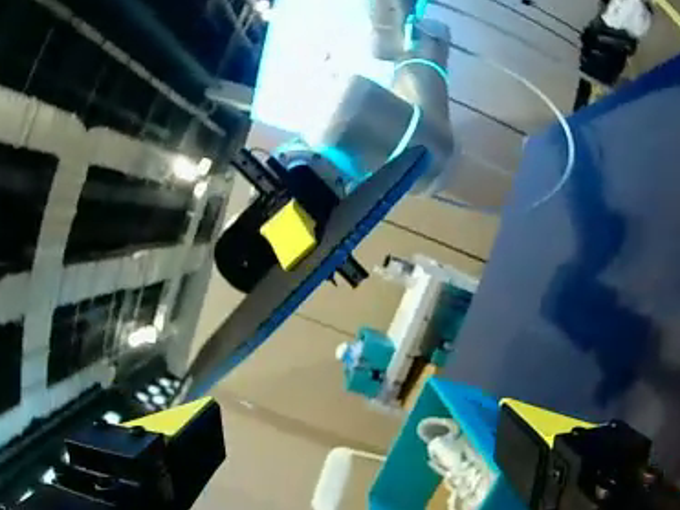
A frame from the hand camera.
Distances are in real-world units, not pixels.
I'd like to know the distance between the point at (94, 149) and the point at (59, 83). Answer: 1.01 meters
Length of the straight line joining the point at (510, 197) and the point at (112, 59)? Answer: 4.51 meters
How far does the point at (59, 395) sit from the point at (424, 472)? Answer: 5.82 meters
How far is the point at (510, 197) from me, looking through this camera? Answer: 1.00 meters
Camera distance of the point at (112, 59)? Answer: 3.50 meters
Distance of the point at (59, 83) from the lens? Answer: 2.99 meters
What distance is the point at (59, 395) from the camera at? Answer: 4.29 meters
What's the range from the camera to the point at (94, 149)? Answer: 3.84 meters
